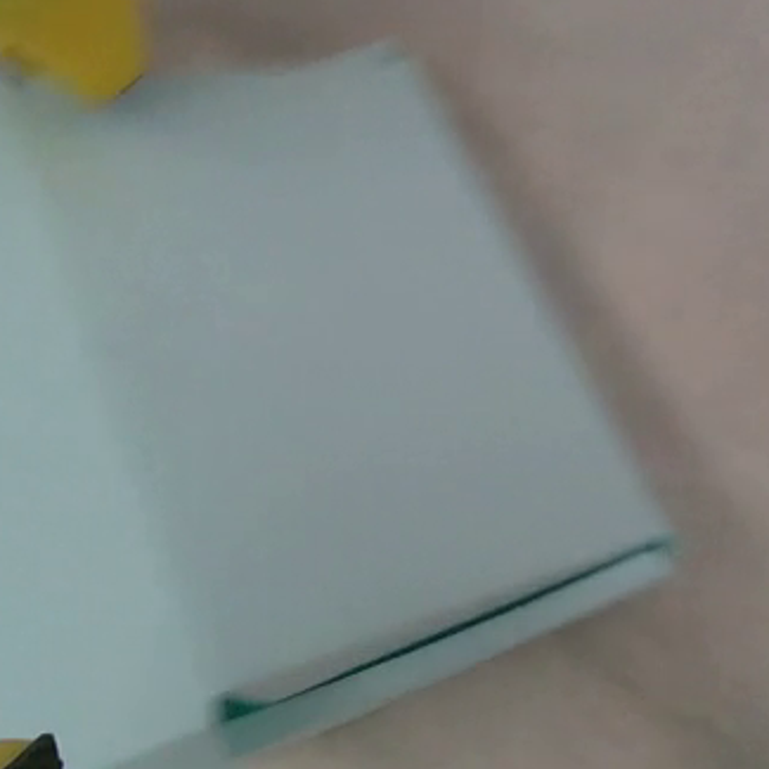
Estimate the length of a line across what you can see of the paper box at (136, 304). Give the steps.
Physical size ≈ 15.3 cm
Endpoints: (15, 77), (356, 716)
Size in the image = √((356 − 15)² + (716 − 77)²) = 724 px
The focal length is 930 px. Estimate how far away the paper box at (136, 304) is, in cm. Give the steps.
Distance = focal length × physical size ÷ size in the image = 930 × 15.3 ÷ 724 = 19.7 cm
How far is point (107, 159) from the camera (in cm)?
19.8
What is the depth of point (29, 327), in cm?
17.8
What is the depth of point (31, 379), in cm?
17.4
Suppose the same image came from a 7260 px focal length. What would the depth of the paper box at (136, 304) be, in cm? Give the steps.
Distance = focal length × physical size ÷ size in the image = 7260 × 15.3 ÷ 724 = 153.4 cm
